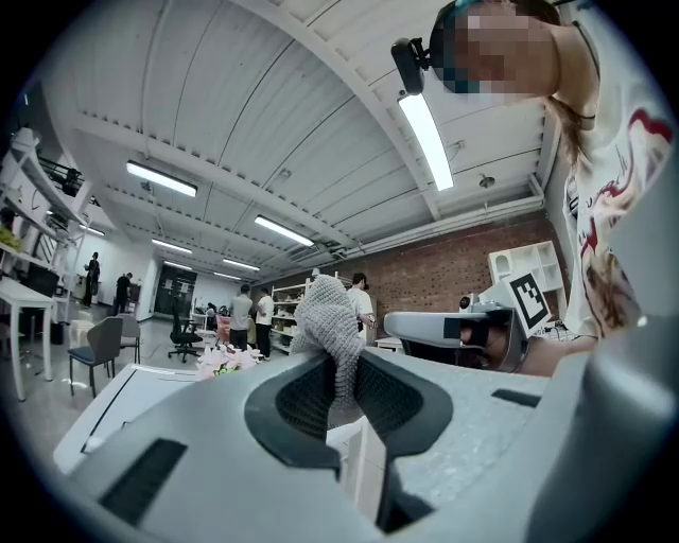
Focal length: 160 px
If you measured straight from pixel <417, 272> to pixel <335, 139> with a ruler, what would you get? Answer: 255.2 centimeters or so.
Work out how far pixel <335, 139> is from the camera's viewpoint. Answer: 154.6 centimeters from the camera.
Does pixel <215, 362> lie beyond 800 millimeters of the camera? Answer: nope
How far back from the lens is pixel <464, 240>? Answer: Estimated at 243.8 centimeters.
